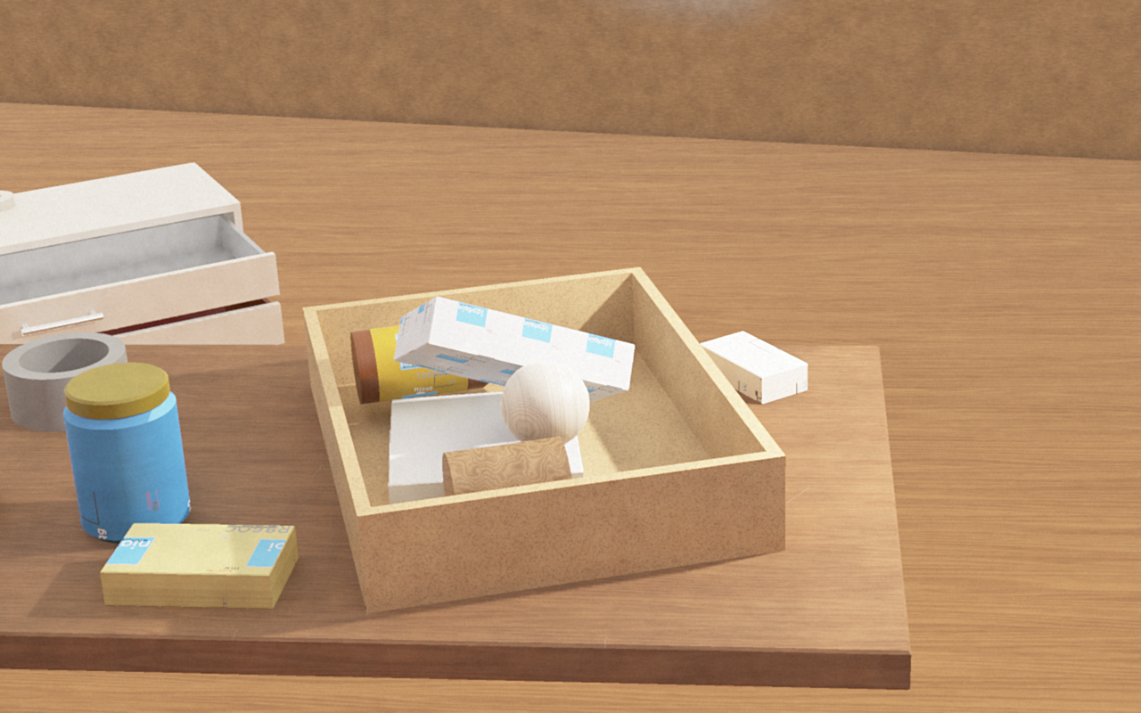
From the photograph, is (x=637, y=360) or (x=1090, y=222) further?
(x=1090, y=222)

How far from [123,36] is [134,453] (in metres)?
4.44

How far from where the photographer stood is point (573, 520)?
4.241ft

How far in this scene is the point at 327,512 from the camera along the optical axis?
56.07 inches

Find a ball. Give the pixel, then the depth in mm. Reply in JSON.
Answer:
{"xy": [545, 402], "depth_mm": 1382}

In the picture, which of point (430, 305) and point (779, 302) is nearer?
point (430, 305)

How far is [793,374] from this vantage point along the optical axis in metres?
1.58

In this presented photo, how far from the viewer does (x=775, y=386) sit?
1.57 meters

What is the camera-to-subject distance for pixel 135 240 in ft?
10.69

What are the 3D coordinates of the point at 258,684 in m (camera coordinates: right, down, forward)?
(-0.446, 0.470, 2.688)

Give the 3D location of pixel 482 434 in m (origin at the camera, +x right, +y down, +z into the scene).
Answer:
(-0.069, 0.062, 1.486)

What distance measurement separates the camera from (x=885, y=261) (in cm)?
416.7

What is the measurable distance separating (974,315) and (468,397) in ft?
8.12

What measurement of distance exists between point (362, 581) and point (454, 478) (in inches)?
4.06

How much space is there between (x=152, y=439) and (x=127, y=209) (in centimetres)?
198.8

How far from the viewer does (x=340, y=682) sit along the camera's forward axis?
268.5cm

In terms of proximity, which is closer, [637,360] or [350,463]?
[350,463]

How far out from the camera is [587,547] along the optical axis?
130.3 cm
